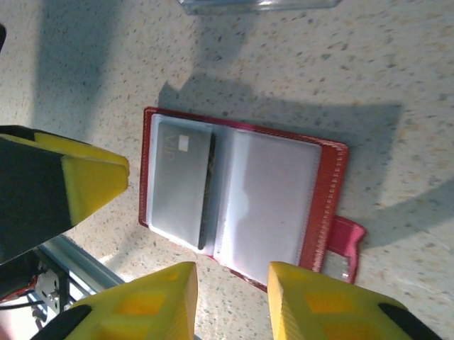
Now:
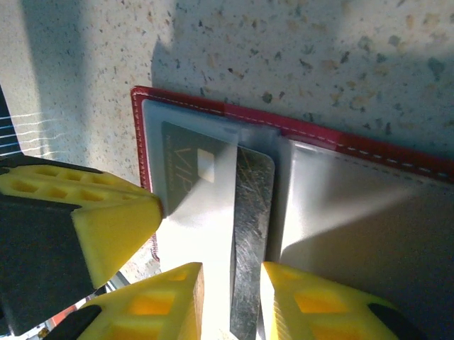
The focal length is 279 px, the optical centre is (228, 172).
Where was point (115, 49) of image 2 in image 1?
[132, 85]
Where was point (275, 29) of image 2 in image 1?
[230, 84]
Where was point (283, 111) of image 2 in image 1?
[232, 119]
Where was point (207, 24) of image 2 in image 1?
[197, 78]
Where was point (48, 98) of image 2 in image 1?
[46, 116]
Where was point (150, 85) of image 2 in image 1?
[156, 106]
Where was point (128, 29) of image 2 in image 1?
[144, 75]
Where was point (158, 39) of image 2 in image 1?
[166, 82]
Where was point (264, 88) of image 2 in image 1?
[223, 109]
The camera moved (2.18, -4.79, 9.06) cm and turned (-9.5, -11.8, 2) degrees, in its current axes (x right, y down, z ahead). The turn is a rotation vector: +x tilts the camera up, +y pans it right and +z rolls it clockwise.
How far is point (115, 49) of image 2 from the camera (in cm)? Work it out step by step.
Same point in image 1: (132, 85)
Lens distortion: small
Corrected for the turn = (132, 85) rotated by (9.5, 11.8, -2) degrees = (185, 39)
Disparity in x = 185 − 115 = 70 px
Pixels from centre = 185 − 228 = -43 px
Depth = (focal length × move right − pixels from centre × move ahead) ÷ disparity = (279 × 2.18 − (-43) × 9.06) ÷ 70 = (608.22 − (-389.58)) ÷ 70 = 997.8 ÷ 70 = 14.3 cm
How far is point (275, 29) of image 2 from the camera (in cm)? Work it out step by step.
Same point in image 1: (230, 84)
Lens distortion: small
Corrected for the turn = (230, 84) rotated by (9.5, 11.8, -2) degrees = (286, 26)
Disparity in x = 286 − 275 = 11 px
Pixels from centre = 286 − 228 = 58 px
Depth = (focal length × move right − pixels from centre × move ahead) ÷ disparity = (279 × 2.18 − 58 × 9.06) ÷ 11 = (608.22 − 525.48) ÷ 11 = 82.74 ÷ 11 = 7.5 cm
